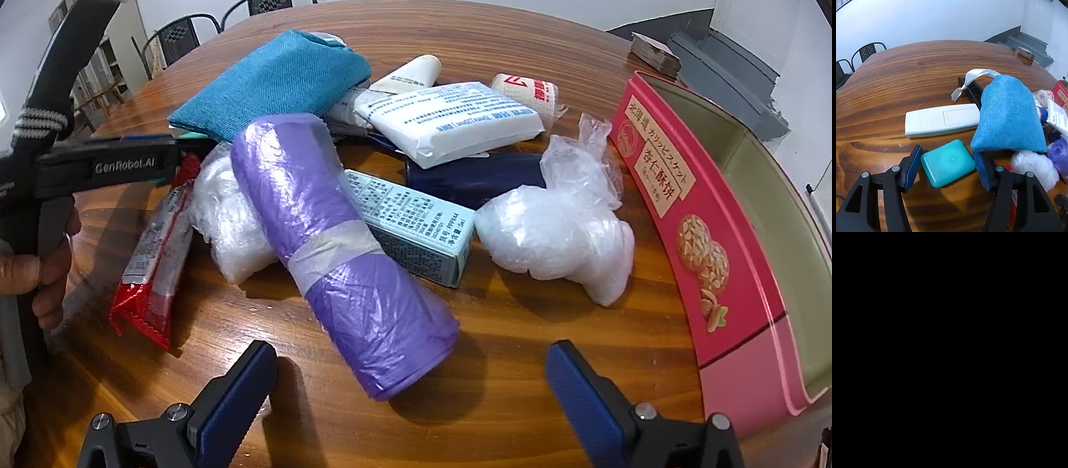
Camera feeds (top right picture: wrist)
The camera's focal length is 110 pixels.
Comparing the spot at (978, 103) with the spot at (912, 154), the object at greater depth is the spot at (978, 103).
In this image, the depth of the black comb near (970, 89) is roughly 17.9 cm.
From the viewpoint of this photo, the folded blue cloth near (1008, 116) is 9.1 cm away.
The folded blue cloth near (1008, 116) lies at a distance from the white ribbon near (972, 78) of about 9.5 cm.
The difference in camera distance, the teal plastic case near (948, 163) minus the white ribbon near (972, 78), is -6.7 cm.
